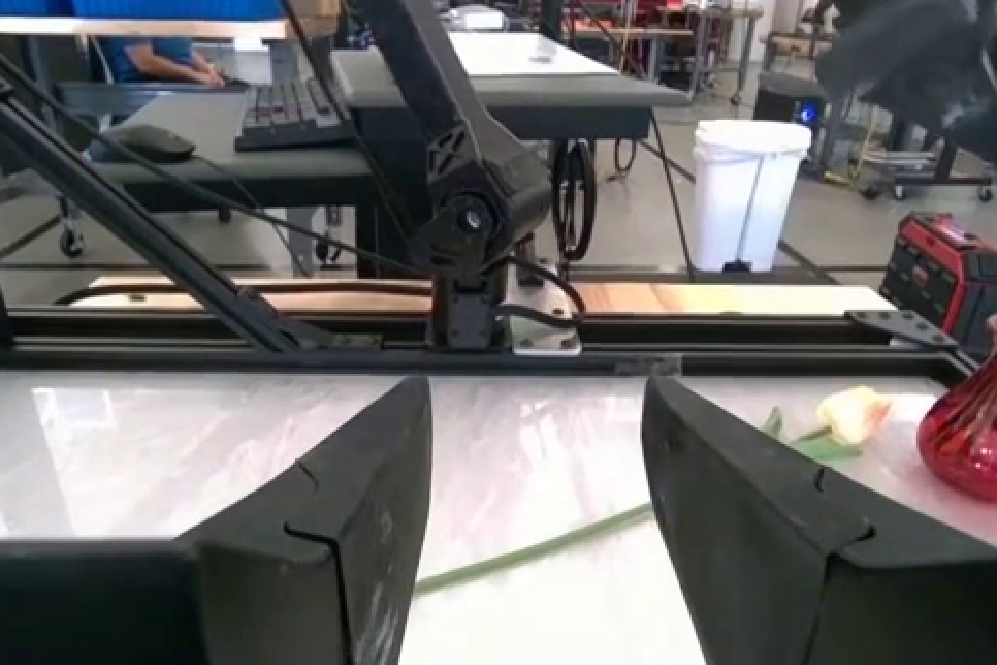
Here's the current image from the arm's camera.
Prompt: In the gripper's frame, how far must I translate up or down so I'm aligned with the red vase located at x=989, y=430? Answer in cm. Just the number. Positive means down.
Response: 15.5

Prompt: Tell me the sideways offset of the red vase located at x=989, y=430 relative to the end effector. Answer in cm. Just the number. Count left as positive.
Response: -28.8

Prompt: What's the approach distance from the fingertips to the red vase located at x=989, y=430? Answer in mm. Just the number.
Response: 239

